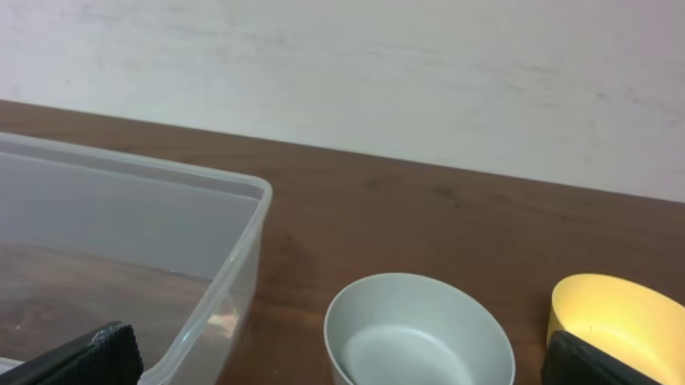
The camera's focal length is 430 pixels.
Question: If the container at (81, 236) were slid straight up to the top edge of the photo, would it still be in the left half?
Answer: Yes.

Question: A vertical line starts at the photo's centre and slides sideways. To cross the container at (81, 236) before reaching a side edge, which way should it slide, left or right?
Answer: Left.

